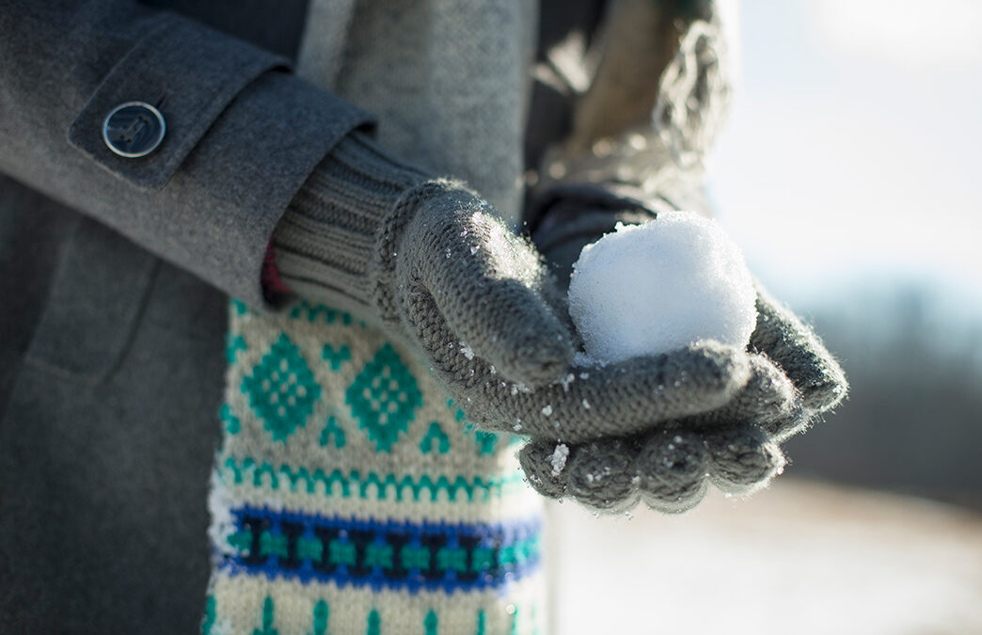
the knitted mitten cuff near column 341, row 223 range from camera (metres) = 0.404
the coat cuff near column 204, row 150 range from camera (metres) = 0.402
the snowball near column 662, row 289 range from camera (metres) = 0.370
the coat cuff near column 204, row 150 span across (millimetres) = 126
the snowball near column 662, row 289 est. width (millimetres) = 72
